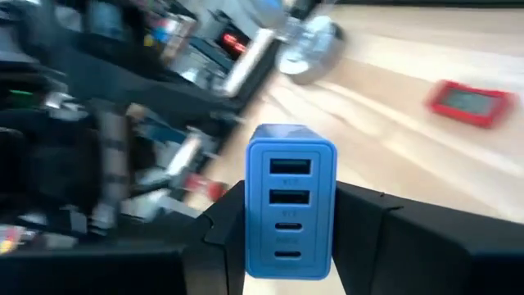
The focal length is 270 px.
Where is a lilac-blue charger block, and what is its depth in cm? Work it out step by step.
Location: (291, 201)
Opposite edges: (245, 199), (334, 203)
Apparent span = sqrt((334 - 245)^2 + (203 - 199)^2) = 89 px
Real span ≈ 2.8 cm
Distance = focal length * real span / apparent span = 270 * 2.8 / 89 = 8.5 cm
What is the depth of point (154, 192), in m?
0.639
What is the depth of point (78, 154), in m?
0.148
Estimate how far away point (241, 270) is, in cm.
7.9
